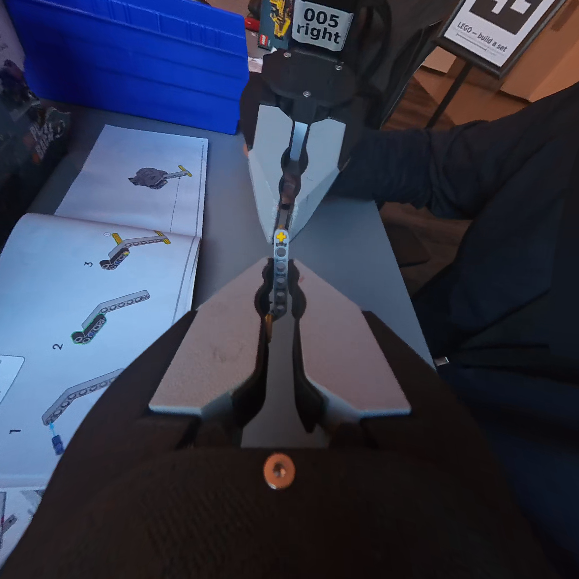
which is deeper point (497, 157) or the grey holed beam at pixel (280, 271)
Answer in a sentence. Comparing how far point (497, 157) and the grey holed beam at pixel (280, 271) are from the camera, the farther is point (497, 157).
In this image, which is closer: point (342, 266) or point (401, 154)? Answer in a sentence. Measured from the camera, the closer of point (342, 266) and point (401, 154) is point (342, 266).
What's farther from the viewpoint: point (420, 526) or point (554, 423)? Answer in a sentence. Of the two, point (420, 526) and point (554, 423), the farther is point (554, 423).
